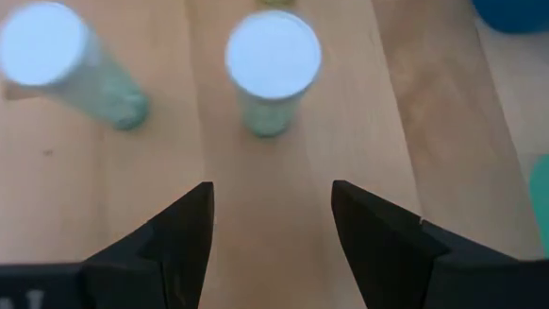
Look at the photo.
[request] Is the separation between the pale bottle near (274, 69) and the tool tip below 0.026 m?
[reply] no
